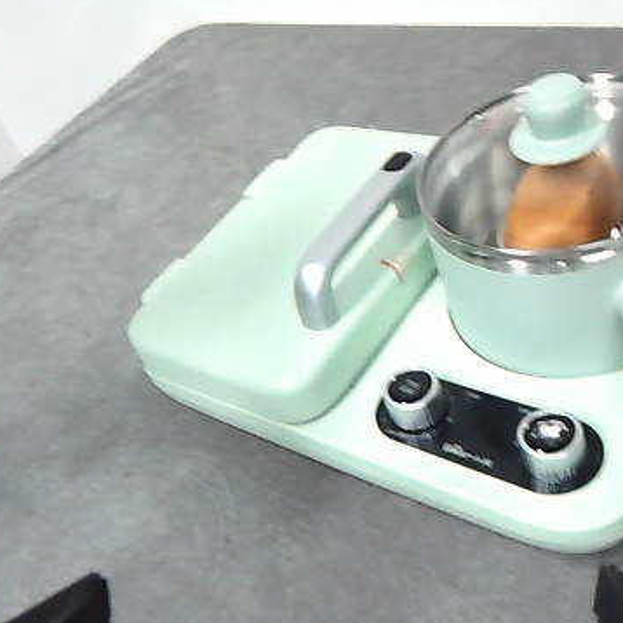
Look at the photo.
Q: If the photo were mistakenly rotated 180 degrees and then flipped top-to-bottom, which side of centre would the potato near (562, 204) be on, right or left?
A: left
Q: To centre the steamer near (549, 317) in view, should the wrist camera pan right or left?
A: right
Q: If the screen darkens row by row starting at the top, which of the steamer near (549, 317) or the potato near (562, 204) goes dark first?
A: the potato
